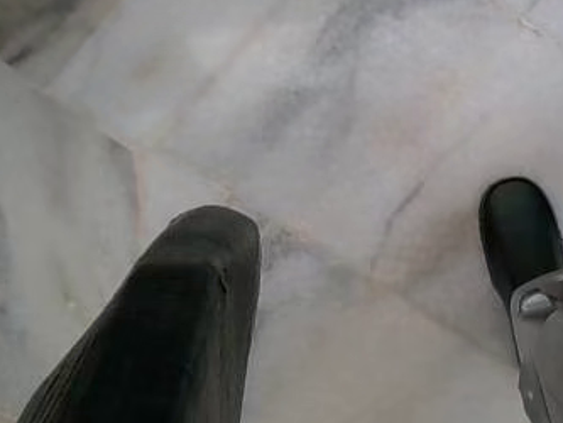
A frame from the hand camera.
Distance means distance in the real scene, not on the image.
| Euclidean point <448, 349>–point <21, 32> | 53.5 cm |
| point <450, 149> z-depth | 64.3 cm |
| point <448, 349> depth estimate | 65.3 cm |
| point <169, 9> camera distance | 69.8 cm |
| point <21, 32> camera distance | 73.6 cm |
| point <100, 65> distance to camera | 71.8 cm |
